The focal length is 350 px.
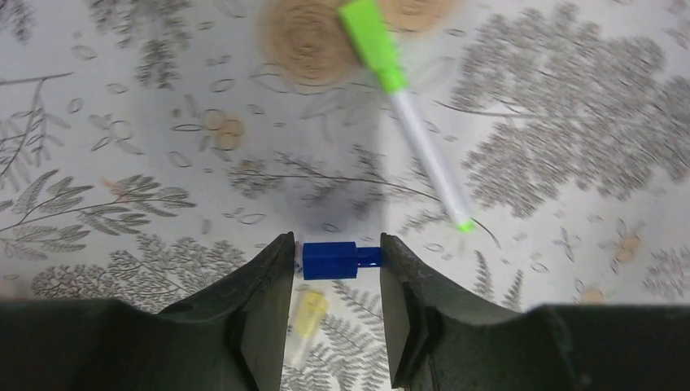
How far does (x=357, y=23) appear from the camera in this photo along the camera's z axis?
120mm

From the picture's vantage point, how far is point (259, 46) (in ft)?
0.432

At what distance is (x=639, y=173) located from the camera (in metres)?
0.165

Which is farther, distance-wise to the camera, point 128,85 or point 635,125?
point 635,125

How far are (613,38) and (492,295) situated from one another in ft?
0.421

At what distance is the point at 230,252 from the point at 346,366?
9.3 cm

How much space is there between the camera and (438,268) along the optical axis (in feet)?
0.576

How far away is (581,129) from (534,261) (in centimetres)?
6.8

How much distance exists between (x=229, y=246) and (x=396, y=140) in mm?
89

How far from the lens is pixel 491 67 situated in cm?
14.2

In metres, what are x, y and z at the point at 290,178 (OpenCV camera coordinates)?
(-0.024, -0.009, 0.152)

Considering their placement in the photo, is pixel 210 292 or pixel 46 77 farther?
pixel 46 77

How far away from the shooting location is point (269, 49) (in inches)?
5.21

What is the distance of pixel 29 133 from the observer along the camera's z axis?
5.35 inches

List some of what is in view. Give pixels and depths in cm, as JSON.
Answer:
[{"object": "dark blue pen cap", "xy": [329, 260], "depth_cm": 14.0}, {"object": "bright green cap", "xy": [373, 45], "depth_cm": 12.3}, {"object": "small yellowish tube", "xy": [309, 314], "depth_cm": 17.5}]

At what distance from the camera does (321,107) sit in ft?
0.466

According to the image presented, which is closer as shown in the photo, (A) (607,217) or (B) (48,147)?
(B) (48,147)

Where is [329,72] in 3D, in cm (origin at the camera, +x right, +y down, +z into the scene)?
(-0.7, -5.0, 13.7)
